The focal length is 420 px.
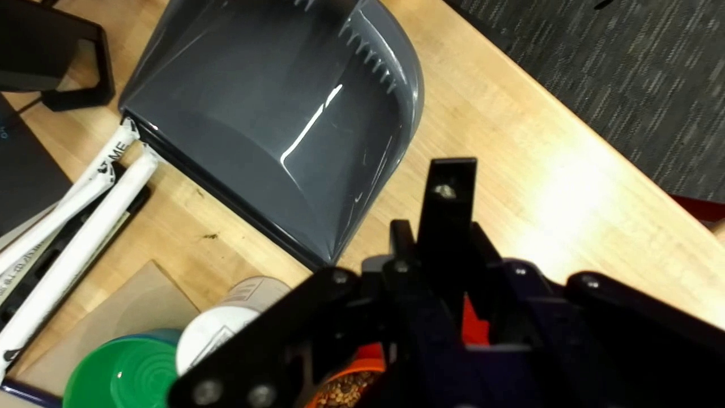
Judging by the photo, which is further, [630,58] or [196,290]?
[630,58]

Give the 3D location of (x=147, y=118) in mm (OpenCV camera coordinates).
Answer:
(-187, -74, 362)

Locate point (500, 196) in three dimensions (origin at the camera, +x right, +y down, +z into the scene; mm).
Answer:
(123, -7, 373)

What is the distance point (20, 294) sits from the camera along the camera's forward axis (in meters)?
0.36

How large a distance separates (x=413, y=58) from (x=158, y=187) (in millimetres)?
250

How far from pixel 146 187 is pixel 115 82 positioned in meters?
0.10

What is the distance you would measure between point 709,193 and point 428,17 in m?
1.48

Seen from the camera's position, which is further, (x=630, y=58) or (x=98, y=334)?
(x=630, y=58)

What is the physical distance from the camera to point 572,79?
134.3 centimetres

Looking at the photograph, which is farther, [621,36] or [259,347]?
[621,36]

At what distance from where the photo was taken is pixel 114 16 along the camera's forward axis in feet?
1.20

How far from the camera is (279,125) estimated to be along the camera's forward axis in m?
0.36

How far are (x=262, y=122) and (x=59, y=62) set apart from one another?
0.504ft

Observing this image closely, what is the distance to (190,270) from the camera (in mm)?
378

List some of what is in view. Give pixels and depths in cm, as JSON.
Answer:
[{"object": "dustpan", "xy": [255, 114], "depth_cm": 36.0}, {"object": "table", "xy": [498, 114], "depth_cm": 36.9}]

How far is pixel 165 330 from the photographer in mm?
364

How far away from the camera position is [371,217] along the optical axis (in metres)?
0.38

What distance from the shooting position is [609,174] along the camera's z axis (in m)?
0.37
